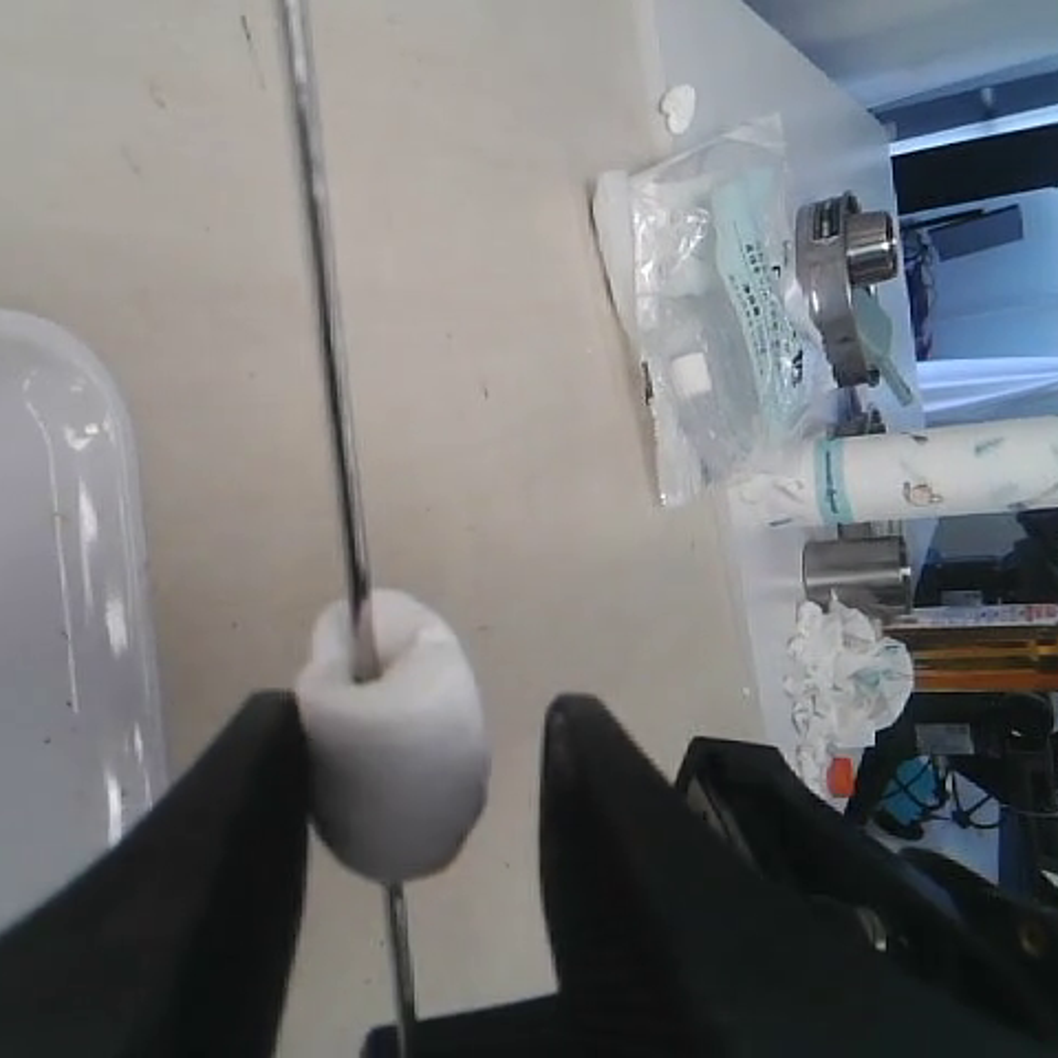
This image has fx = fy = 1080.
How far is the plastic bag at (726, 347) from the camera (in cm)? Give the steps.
Physical size ≈ 20.9 cm
Edges: (683, 156), (753, 465)
Size in pixels = √((753 − 683)² + (465 − 156)²) = 317 px
Depth = focal length × physical size ÷ size in pixels = 1080 × 20.9 ÷ 317 = 71.2 cm
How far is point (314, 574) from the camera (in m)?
0.351
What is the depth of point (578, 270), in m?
0.596
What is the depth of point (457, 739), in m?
0.115
